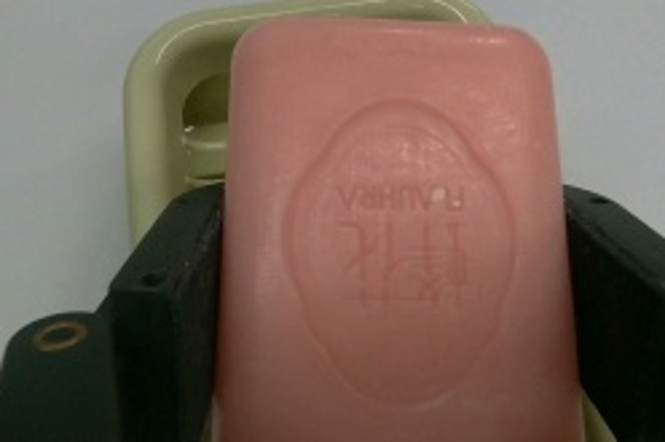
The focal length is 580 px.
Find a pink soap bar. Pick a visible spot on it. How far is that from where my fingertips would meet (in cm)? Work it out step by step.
Where the fingertips would meet: pixel (374, 231), depth ≈ 11.4 cm
Pink soap bar: pixel (398, 389), depth ≈ 7.1 cm
Ahead = object depth - fingertip depth = 7.1 - 11.4 = -4.3 cm
Right of the fingertips ≈ -0.1 cm
Down from the fingertips ≈ 1.6 cm
Distance = sqrt(ahead^2 + right^2 + down^2) = sqrt((-4.3)^2 + (-0.1)^2 + 1.6^2) = 4.6 cm
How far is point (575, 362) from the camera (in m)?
0.078
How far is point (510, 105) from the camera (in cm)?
8.0
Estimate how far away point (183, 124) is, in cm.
13.5
